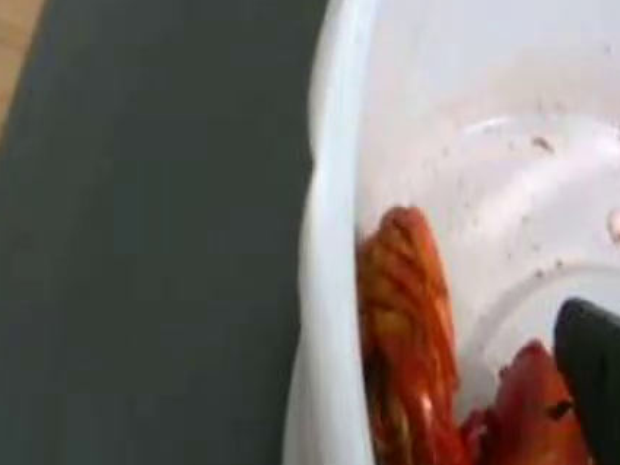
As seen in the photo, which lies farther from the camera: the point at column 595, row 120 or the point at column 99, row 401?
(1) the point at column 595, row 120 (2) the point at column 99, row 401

(1) the point at column 595, row 120

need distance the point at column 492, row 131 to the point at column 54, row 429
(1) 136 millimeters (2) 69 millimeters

(1) 136 millimeters

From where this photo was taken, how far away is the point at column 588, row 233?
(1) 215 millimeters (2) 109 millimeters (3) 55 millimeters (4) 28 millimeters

(1) 215 millimeters

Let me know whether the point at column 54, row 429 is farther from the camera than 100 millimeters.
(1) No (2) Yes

(2) Yes

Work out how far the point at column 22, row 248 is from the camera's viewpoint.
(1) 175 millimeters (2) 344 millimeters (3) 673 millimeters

(1) 175 millimeters

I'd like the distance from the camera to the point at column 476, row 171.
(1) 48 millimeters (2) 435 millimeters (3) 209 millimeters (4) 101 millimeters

(3) 209 millimeters

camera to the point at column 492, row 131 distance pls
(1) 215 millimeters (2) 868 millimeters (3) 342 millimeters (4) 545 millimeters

(1) 215 millimeters

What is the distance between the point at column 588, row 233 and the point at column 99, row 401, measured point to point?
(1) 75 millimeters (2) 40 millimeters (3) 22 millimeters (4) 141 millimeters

(4) 141 millimeters

